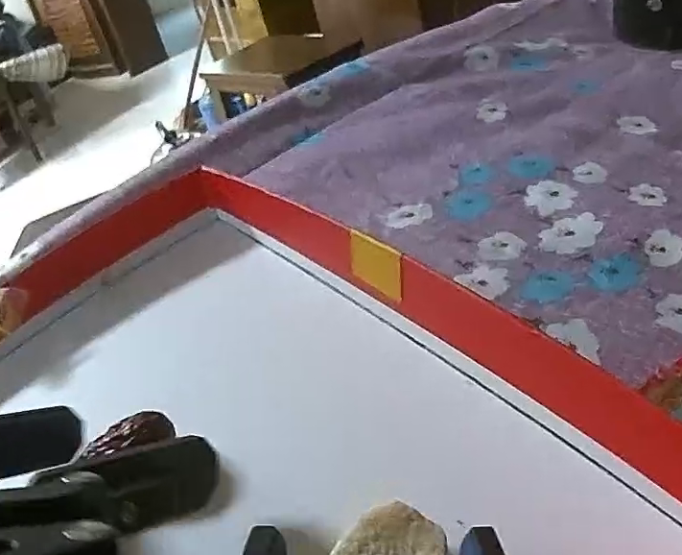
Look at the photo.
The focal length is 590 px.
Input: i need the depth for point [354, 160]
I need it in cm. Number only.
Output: 30.3
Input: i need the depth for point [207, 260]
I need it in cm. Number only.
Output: 25.1
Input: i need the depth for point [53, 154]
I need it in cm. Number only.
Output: 275.2
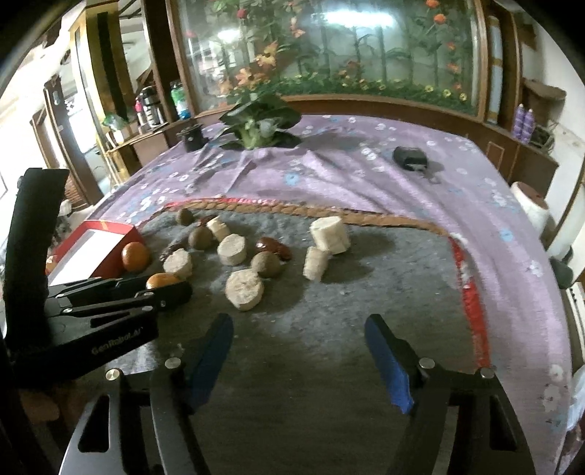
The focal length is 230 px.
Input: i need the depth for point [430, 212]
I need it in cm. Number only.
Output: 22.3
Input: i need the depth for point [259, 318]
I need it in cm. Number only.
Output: 16.4
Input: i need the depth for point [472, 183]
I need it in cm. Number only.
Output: 26.0
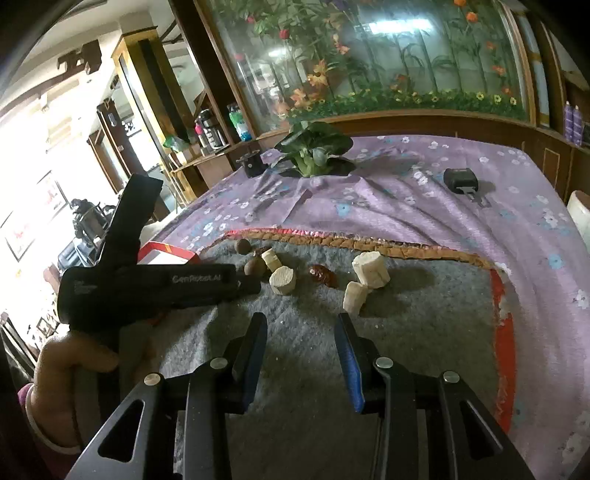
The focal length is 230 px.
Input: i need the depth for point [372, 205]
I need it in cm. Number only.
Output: 30.2
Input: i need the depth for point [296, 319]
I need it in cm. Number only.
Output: 20.3
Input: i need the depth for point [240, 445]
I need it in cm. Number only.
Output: 12.7
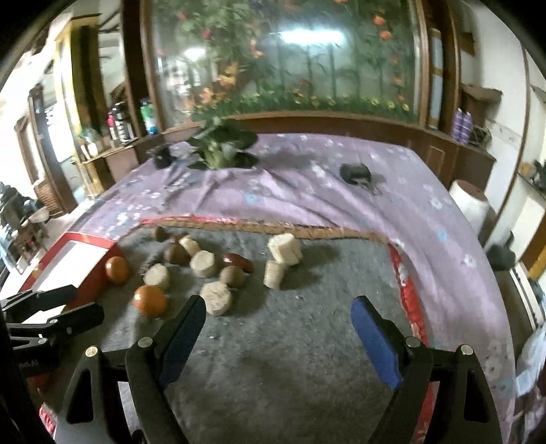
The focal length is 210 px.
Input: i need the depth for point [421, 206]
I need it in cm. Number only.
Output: 28.3
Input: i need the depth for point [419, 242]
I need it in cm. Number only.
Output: 23.0
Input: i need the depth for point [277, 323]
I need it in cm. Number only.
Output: 17.4
